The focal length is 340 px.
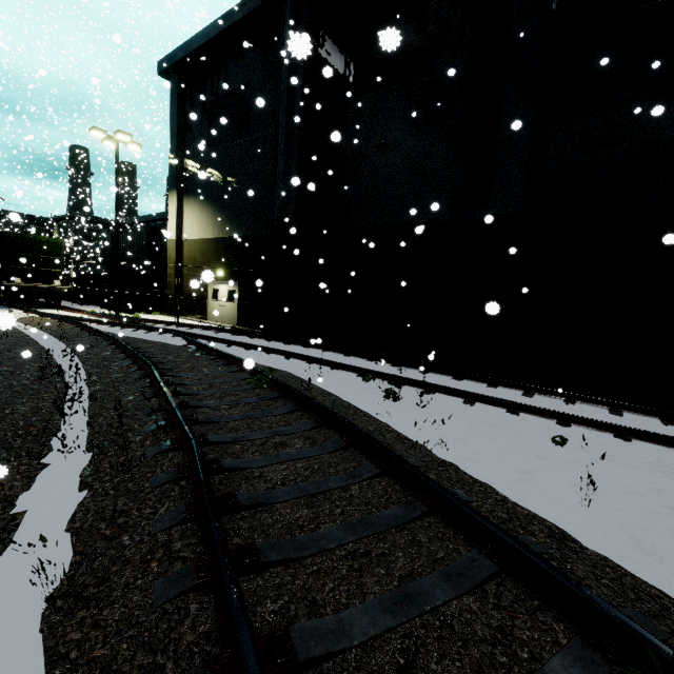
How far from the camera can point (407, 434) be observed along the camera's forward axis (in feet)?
18.2

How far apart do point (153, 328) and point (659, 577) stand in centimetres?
1453

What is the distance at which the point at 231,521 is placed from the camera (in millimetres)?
2990

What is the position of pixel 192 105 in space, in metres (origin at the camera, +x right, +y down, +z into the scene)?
(-8.86, -14.15, 20.62)

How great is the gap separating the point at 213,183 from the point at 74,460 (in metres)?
19.4

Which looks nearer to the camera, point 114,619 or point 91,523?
point 114,619

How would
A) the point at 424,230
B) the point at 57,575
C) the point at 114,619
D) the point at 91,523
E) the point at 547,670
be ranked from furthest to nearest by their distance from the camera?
the point at 424,230
the point at 91,523
the point at 57,575
the point at 114,619
the point at 547,670

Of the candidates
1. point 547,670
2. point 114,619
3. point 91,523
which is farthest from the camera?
point 91,523

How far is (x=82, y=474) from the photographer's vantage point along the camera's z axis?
3729 millimetres

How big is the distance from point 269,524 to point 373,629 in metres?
1.23

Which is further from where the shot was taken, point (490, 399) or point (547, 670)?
point (490, 399)

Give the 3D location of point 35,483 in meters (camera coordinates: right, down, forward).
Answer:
(-3.13, 1.52, 3.49)

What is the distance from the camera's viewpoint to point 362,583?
2.46m

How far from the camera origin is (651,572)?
9.57 feet

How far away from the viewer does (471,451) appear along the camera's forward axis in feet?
16.8

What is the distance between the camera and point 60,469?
3.79 m

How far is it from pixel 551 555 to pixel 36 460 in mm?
5193

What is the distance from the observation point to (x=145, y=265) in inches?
1125

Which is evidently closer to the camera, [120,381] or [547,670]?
[547,670]

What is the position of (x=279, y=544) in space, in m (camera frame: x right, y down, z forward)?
(-0.46, 1.67, 2.71)

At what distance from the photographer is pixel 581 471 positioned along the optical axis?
15.5 feet

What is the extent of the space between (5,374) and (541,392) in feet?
38.7

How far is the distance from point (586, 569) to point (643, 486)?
257 cm
